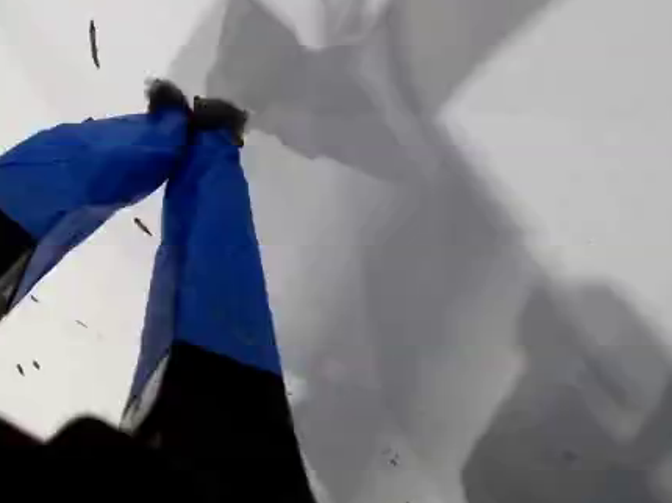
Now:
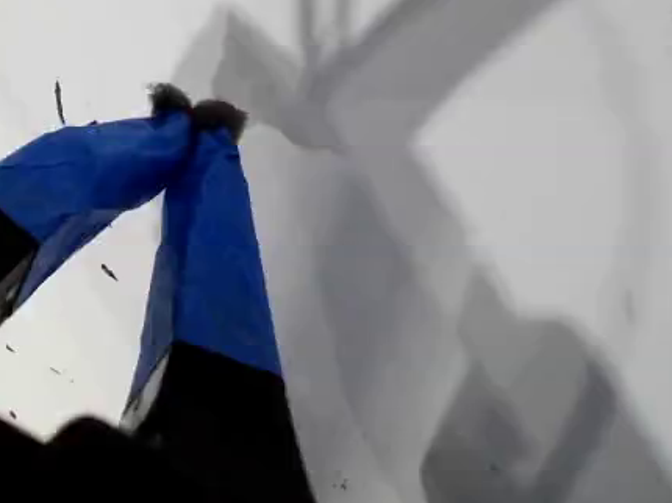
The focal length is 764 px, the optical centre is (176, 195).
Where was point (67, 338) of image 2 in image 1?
[95, 294]
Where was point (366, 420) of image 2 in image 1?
[411, 416]
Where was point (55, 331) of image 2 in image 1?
[82, 287]
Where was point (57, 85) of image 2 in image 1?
[91, 24]
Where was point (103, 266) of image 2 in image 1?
[137, 220]
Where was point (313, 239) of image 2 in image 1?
[370, 219]
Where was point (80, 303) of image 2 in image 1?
[110, 261]
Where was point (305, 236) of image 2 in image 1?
[361, 215]
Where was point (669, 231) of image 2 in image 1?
out of view
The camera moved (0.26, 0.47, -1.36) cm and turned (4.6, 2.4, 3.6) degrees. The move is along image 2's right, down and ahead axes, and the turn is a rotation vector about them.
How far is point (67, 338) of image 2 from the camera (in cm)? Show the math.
Match in image 1: (95, 294)
Lens distortion: small
Without the rotation = (95, 294) rotated by (-4.6, -2.4, -3.6) degrees = (70, 364)
Parallax in y = 364 - 338 = 26 px
Pixels from centre = 364 - 195 = 169 px
Depth = (focal length × move down - pixels from centre × move ahead) / parallax = (764 × 0.47 - 169 × (-1.36)) / 26 = (359.08 - (-229.84)) / 26 = 588.92 / 26 = 22.7 cm
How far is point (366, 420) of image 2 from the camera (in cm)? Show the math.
Match in image 1: (411, 416)
Lens distortion: small
Without the rotation = (411, 416) rotated by (-4.6, -2.4, -3.6) degrees = (397, 466)
Parallax in y = 466 - 420 = 46 px
Pixels from centre = 466 - 195 = 271 px
Depth = (focal length × move down - pixels from centre × move ahead) / parallax = (764 × 0.47 - 271 × (-1.36)) / 46 = (359.08 - (-368.56)) / 46 = 727.64 / 46 = 15.8 cm
